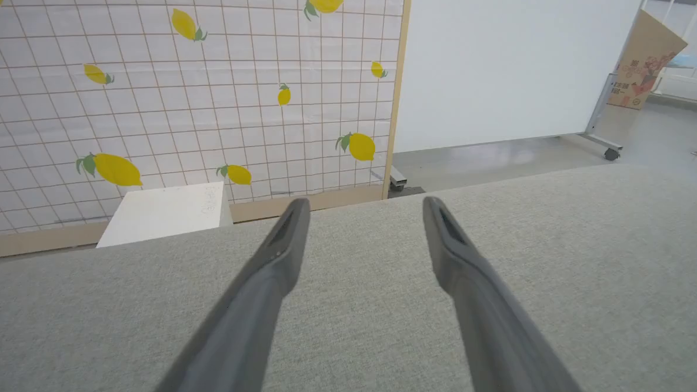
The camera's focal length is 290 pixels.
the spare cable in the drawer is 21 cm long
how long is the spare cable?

21 cm

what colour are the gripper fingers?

dark grey

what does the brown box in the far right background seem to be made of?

cardboard

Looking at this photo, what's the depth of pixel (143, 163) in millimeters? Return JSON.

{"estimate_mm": 666}

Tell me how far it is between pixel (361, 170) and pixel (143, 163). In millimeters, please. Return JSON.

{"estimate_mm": 555}

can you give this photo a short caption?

gripper over a grey surface, facing a fruit-patterned panel

